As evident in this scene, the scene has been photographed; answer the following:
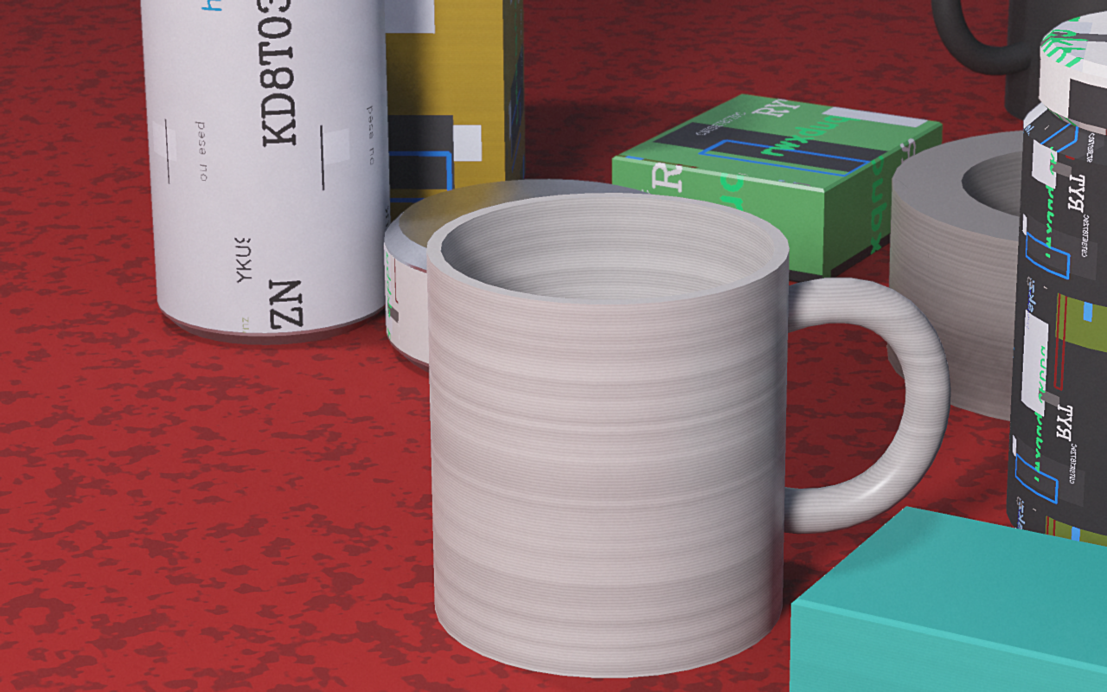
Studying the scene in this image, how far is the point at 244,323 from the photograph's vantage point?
0.822 meters

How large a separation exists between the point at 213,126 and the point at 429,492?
0.136 m

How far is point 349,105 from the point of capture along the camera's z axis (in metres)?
0.812

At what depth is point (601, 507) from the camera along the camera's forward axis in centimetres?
61.9

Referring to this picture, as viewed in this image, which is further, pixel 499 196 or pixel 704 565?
pixel 499 196

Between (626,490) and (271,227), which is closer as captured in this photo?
(626,490)

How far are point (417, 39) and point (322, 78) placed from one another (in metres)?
0.073

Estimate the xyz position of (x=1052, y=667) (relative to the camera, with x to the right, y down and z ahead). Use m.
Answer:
(0.094, 0.060, 0.566)

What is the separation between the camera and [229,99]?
0.801 m

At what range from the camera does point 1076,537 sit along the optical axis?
67.0cm

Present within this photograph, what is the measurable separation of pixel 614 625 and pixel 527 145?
1.327ft

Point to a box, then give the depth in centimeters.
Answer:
(788,172), 87.7 centimeters

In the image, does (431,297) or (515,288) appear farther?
(515,288)

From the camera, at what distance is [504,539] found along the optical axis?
24.77 inches

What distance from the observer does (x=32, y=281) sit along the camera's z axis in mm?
882

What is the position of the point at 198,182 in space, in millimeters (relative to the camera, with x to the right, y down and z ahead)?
(-96, -44, 813)

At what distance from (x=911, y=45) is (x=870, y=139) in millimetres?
237

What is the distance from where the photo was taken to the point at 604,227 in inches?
26.62
